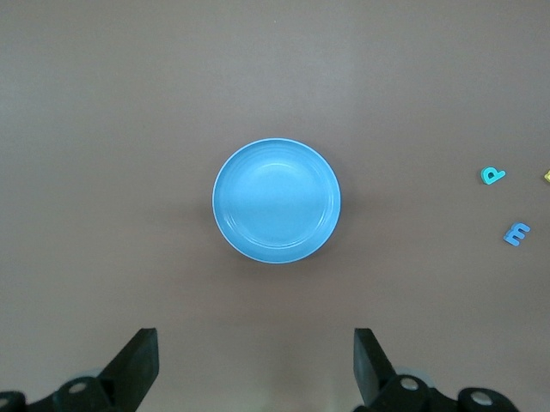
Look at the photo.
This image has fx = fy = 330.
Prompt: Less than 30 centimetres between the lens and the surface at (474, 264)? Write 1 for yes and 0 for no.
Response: 0

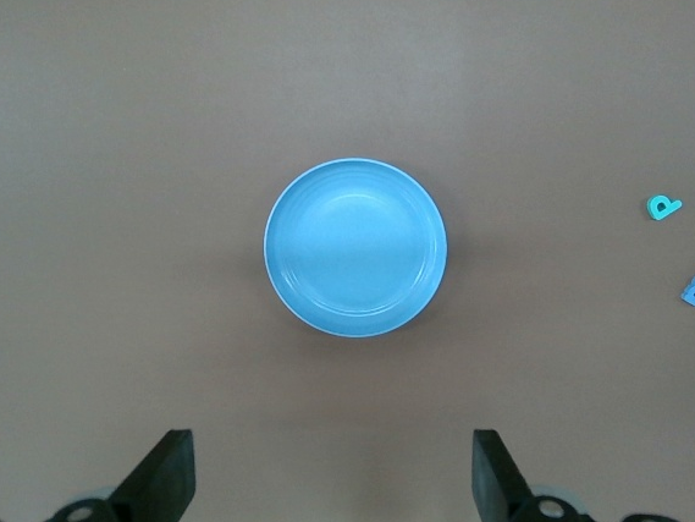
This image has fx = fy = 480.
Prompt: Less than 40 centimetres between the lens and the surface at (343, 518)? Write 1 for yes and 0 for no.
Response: 0

